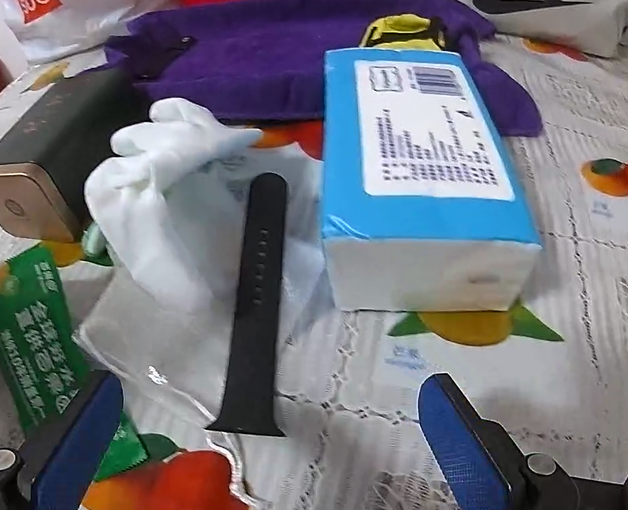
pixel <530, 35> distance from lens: 382 mm.
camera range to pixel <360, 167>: 172 mm.
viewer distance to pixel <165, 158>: 177 mm.
